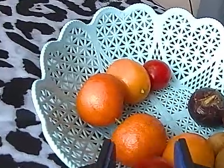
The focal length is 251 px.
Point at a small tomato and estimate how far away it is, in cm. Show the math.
Position in the image: (157, 74)
Endpoints: (153, 59), (163, 87)
Apparent size = √((163 − 153)² + (87 − 59)²) = 30 px
True size ≈ 2.8 cm
Depth = focal length × true size ÷ apparent size = 251 × 2.8 ÷ 30 = 23.4 cm
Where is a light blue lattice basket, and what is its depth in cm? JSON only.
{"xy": [188, 29], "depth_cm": 26.9}
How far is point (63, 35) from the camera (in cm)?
19.7
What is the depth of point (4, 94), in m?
0.199
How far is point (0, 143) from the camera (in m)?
0.165
